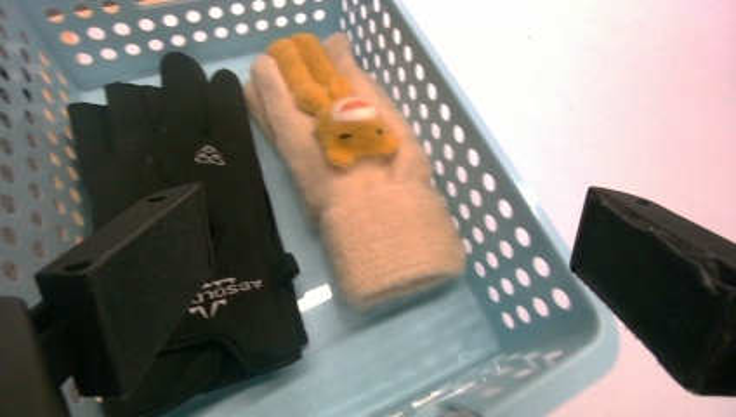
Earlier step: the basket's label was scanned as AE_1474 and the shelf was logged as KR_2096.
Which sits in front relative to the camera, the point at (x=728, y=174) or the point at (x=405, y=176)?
the point at (x=405, y=176)
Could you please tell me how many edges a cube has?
A cube has twelve edges.
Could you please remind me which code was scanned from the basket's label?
AE_1474
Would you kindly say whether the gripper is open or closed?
The gripper is open.
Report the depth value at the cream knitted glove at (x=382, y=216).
That's 19.2 centimeters.
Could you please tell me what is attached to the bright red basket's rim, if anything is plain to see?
The basket is light blue, not red
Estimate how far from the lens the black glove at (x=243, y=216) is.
About 20.3 centimeters.
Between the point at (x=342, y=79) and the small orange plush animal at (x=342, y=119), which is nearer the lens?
The small orange plush animal at (x=342, y=119) is closest.
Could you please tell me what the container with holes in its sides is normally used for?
Holding and storing items
